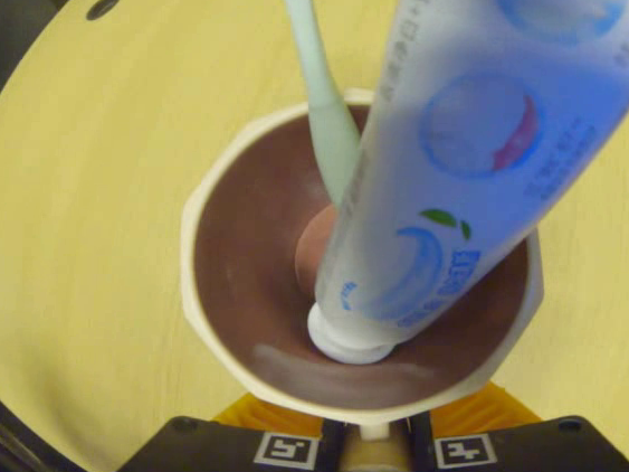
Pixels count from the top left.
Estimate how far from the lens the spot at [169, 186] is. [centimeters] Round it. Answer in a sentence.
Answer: The spot at [169, 186] sits 24 cm from the camera.
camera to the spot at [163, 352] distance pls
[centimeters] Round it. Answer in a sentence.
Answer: From where the picture was taken, the spot at [163, 352] is about 22 cm away.
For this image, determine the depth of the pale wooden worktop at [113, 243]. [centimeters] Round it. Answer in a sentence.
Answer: The pale wooden worktop at [113, 243] is at a depth of 24 cm.
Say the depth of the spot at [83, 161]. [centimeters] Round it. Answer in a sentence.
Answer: Seen from the camera, the spot at [83, 161] lies at a depth of 26 cm.
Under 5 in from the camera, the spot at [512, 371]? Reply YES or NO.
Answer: NO.
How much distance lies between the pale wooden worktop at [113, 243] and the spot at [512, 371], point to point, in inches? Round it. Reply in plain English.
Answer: Straight-line distance, the pale wooden worktop at [113, 243] to the spot at [512, 371]: 11 in.
